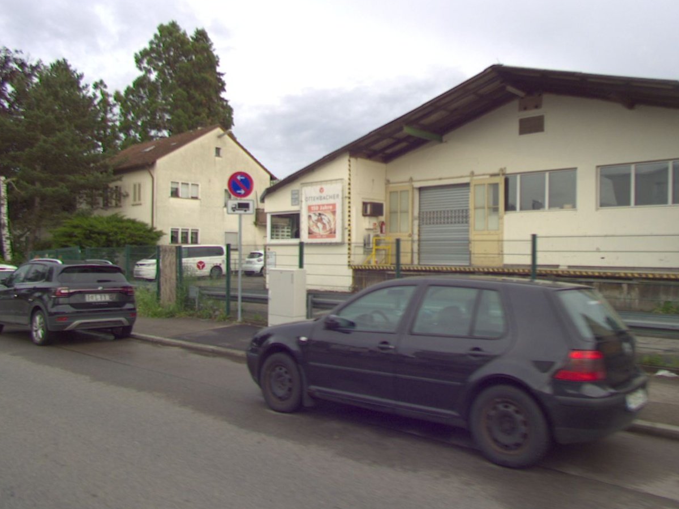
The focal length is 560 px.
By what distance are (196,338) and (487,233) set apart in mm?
11095

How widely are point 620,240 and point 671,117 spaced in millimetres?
3500

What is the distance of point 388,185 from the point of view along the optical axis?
21.6m

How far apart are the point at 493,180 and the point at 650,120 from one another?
16.2 ft

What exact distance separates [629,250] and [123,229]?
24605 mm

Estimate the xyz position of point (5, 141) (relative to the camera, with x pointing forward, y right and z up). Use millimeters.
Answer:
(32688, -18826, 6197)

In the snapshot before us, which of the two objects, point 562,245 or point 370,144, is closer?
point 562,245

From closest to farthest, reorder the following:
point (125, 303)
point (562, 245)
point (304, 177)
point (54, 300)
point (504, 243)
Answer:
1. point (54, 300)
2. point (125, 303)
3. point (562, 245)
4. point (504, 243)
5. point (304, 177)

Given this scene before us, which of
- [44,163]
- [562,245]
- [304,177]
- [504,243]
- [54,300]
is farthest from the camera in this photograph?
[44,163]

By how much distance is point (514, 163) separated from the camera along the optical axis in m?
18.1

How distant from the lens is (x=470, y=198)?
19.2 m

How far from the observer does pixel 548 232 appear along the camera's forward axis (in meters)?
17.4

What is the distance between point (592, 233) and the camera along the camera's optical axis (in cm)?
1644

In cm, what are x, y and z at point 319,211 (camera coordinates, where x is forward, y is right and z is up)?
(2108, -70, 158)

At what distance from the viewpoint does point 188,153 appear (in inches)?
1386

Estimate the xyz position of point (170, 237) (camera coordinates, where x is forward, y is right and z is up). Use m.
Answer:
(34.51, -10.12, 1.03)

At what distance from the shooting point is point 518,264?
59.2ft

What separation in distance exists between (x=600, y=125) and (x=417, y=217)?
717 cm

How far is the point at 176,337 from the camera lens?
443 inches

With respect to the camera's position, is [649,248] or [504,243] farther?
[504,243]

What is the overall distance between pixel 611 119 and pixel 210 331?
12592 mm

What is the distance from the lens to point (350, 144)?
19.6 metres

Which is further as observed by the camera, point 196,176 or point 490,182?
point 196,176
